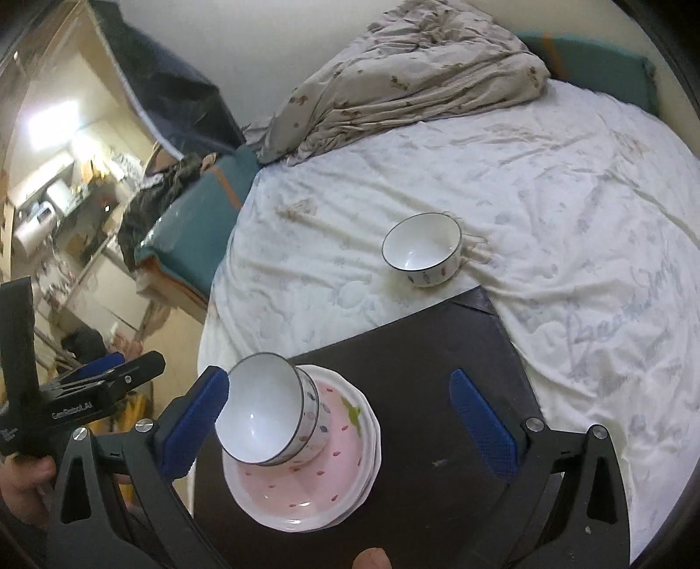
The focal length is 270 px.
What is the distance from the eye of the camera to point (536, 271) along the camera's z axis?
26.5 centimetres

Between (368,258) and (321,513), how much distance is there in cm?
37.3

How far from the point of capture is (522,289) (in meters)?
0.26

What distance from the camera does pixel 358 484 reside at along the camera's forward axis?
199 mm

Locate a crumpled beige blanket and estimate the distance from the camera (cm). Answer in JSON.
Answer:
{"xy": [407, 84], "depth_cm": 68.5}

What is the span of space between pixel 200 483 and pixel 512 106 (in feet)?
3.80

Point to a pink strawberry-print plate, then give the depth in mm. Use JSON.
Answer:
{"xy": [306, 493], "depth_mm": 226}

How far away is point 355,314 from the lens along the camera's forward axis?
1.269ft

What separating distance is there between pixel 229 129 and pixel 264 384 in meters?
1.04

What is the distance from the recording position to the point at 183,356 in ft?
4.71

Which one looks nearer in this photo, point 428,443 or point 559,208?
point 428,443

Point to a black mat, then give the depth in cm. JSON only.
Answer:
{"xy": [428, 375], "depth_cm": 27.7}

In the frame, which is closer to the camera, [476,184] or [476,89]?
[476,184]

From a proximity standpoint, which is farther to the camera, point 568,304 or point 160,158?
point 160,158

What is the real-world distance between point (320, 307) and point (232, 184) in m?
0.72

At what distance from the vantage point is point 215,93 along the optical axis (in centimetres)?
79.3

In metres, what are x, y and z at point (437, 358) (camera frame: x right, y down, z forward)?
(0.112, 0.076, 0.285)

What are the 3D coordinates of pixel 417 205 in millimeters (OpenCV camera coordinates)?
(139, -153, 448)

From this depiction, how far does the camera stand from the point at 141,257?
474mm

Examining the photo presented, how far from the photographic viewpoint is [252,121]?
124.1 cm
